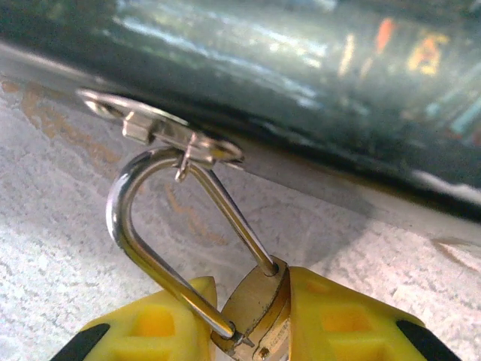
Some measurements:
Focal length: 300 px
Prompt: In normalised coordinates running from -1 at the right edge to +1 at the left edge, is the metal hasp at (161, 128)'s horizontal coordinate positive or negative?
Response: positive

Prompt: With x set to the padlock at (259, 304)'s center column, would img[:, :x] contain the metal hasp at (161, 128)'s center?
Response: yes

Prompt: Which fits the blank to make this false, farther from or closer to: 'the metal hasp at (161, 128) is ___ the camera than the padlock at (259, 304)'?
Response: farther from

